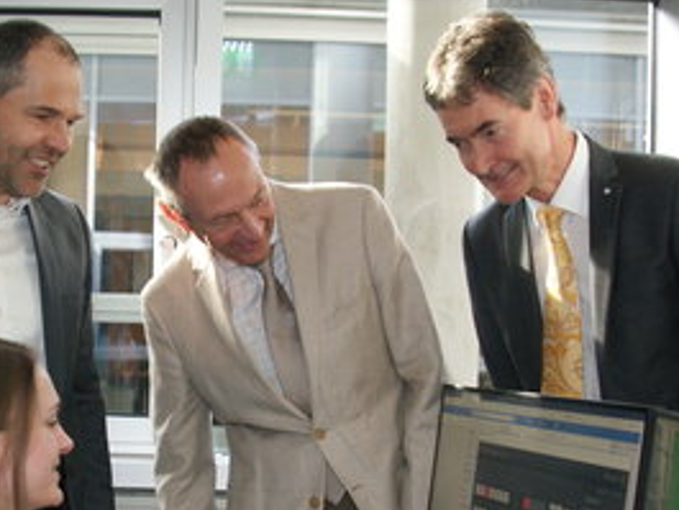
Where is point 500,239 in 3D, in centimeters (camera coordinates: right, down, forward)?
(28, -3, 220)

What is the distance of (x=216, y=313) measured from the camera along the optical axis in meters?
2.15

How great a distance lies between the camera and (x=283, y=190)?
7.24ft

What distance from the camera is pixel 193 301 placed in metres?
2.17

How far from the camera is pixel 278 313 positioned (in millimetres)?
2151

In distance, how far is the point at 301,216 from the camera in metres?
2.17

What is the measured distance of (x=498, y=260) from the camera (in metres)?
2.20

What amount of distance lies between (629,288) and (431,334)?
0.34m

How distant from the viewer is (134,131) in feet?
10.2

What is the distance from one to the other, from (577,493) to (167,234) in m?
1.79

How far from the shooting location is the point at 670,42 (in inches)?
131

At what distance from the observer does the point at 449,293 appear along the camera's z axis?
317cm

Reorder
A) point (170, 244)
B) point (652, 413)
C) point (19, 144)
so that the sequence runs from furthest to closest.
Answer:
point (170, 244) → point (19, 144) → point (652, 413)

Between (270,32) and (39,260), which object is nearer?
(39,260)

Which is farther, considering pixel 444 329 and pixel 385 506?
pixel 444 329

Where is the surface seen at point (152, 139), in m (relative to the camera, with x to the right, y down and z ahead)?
(-0.48, -0.29, 3.12)

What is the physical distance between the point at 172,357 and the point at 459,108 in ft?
2.20

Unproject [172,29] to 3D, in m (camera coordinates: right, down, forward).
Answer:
(-0.42, -0.56, 3.07)

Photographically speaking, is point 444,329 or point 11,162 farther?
point 444,329

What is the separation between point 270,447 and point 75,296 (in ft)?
1.46

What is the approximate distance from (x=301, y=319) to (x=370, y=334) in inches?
5.1

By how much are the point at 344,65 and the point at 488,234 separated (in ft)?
3.53

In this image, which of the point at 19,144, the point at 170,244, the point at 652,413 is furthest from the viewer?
the point at 170,244
